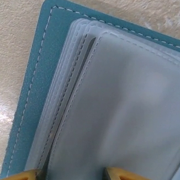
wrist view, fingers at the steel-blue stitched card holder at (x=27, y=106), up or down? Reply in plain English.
Up, toward the steel-blue stitched card holder at (x=27, y=106).
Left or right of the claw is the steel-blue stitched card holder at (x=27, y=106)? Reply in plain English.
For the steel-blue stitched card holder at (x=27, y=106), it's left.
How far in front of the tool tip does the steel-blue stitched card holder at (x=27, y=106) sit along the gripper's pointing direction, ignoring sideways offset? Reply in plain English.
Estimated 1.2 centimetres.
